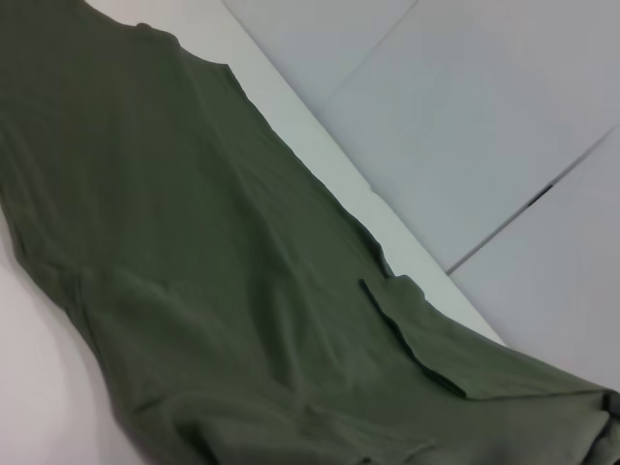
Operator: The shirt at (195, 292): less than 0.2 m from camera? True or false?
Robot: false
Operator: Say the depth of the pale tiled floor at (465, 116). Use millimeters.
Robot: 962 mm
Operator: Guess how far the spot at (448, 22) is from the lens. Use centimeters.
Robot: 98.8 cm
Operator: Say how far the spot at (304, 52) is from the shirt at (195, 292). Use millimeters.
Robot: 837 mm
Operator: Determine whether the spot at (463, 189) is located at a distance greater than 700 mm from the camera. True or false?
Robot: true
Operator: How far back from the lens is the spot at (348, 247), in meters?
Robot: 0.669 m
